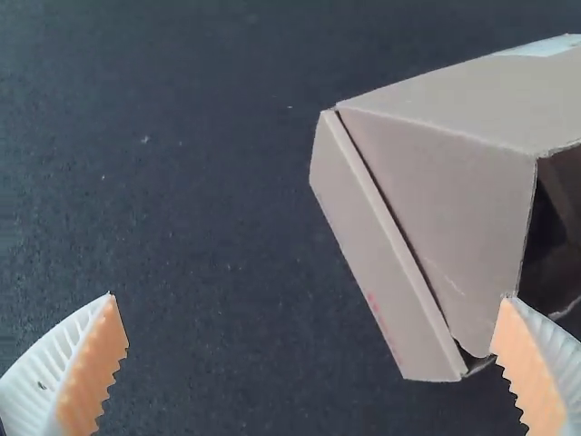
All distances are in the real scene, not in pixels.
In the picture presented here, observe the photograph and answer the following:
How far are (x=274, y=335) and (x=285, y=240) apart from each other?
56 mm

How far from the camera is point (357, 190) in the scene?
0.713ft

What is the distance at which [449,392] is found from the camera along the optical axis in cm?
27.6

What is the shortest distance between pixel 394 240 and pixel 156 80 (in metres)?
0.20

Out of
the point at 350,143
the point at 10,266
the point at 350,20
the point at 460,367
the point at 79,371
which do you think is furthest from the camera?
the point at 350,20

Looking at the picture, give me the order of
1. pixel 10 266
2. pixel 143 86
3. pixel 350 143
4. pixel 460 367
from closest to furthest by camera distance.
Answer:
1. pixel 460 367
2. pixel 350 143
3. pixel 10 266
4. pixel 143 86

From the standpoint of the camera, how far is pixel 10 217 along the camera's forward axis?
0.28 metres

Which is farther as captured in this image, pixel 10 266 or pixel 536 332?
pixel 10 266

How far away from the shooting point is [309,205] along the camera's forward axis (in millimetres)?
298

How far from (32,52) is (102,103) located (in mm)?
95

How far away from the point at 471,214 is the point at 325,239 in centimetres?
14.7

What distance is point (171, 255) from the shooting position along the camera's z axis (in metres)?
0.28

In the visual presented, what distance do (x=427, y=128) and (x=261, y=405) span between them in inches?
7.13

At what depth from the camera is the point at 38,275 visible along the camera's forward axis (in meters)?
0.27

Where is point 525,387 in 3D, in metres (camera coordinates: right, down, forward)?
(0.051, 0.038, 0.104)

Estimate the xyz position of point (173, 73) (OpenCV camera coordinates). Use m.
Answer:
(-0.094, -0.104, 0.313)

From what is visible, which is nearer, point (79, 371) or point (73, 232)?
point (79, 371)

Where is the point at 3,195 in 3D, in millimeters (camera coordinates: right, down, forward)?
(-212, -21, 279)

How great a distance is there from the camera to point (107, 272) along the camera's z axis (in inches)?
10.83

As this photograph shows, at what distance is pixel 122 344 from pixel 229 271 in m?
0.16

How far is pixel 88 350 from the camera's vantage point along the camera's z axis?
10.2 centimetres

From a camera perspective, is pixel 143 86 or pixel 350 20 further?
pixel 350 20

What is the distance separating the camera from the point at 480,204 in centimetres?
14.8
